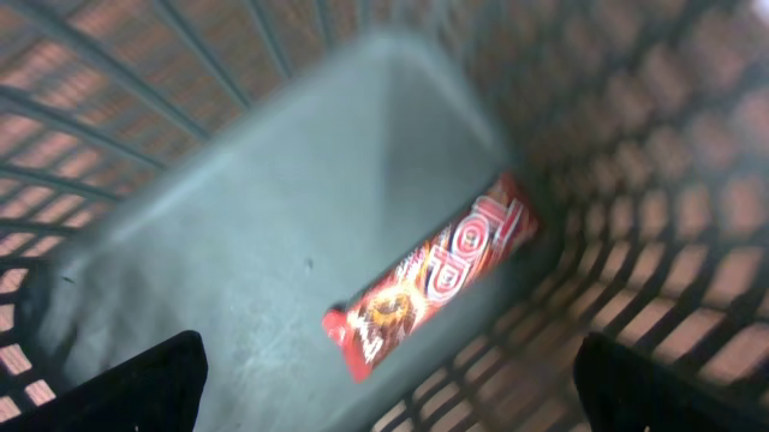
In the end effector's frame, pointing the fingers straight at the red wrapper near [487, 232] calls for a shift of 0.073 metres right and 0.063 metres down.
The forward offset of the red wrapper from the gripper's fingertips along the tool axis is 0.179 metres.
